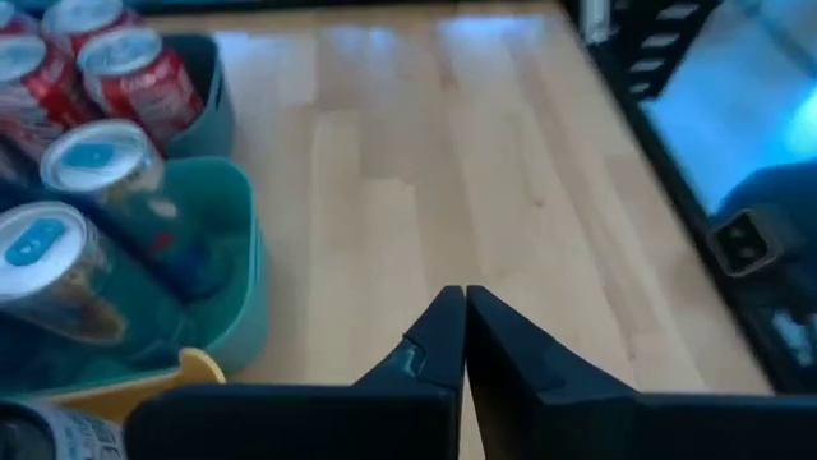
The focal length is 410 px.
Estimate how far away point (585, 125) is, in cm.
43.4
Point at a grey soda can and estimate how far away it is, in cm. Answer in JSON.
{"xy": [78, 289], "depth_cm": 19.2}
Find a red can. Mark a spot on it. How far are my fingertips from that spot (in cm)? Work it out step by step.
Where the fingertips would meet: pixel (450, 306), depth ≈ 11.0 cm
Red can: pixel (141, 88), depth ≈ 28.9 cm
Forward = object depth - fingertip depth = 28.9 - 11.0 = 17.9 cm
Right of the fingertips ≈ -20.1 cm
Down from the fingertips ≈ -12.2 cm
Distance = √(forward² + right² + down²) = √(17.9² + (-20.1)² + (-12.2)²) = 29.6 cm
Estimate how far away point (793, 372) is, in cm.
29.5
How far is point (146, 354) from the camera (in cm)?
25.4
